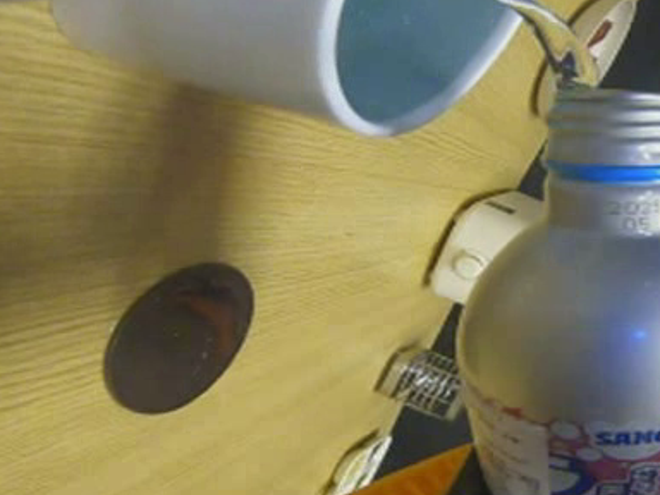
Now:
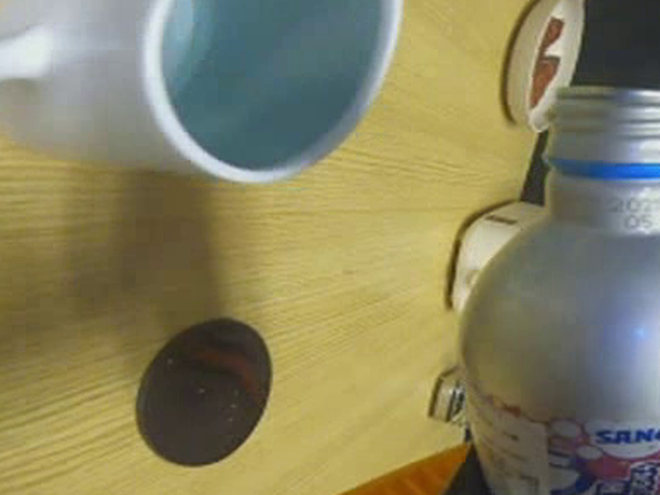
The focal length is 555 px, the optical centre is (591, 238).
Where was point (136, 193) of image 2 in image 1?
[173, 117]
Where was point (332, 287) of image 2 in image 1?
[329, 246]
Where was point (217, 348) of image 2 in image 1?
[206, 292]
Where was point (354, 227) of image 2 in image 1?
[366, 189]
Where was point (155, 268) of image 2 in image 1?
[167, 202]
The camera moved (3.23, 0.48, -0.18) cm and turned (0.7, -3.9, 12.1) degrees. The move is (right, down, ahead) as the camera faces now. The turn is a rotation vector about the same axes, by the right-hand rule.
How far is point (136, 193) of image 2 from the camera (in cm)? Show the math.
Same point in image 1: (173, 117)
Lens distortion: too large to triangulate
Depth ≈ 15.8 cm
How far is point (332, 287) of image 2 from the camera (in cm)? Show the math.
Same point in image 1: (329, 246)
Lens distortion: too large to triangulate
Depth ≈ 33.7 cm
